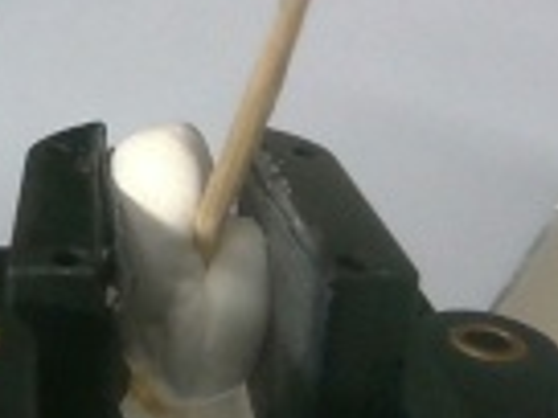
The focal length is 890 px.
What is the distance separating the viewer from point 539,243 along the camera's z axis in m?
0.202

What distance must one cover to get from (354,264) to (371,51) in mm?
199

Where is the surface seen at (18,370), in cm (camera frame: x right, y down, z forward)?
(-2.0, 1.2, 6.6)

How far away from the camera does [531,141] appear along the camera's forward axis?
23.5 centimetres

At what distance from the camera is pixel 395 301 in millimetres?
80

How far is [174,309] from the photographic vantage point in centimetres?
9.1

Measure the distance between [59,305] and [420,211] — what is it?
0.174 m

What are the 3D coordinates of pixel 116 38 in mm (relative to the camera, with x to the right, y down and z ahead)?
(-64, -67, 343)

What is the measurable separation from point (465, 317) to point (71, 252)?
35mm

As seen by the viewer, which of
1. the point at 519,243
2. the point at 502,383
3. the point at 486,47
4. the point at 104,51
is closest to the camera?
the point at 502,383

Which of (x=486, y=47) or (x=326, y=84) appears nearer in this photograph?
(x=486, y=47)

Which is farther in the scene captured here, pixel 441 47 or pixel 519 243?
pixel 441 47

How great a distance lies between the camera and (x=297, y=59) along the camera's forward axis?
287mm

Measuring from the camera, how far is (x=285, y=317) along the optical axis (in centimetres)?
8.9

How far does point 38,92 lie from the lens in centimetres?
35.5

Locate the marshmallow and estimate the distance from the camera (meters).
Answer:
(182, 268), 0.092 meters

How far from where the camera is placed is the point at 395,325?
0.081 metres

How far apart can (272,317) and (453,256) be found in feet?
0.475
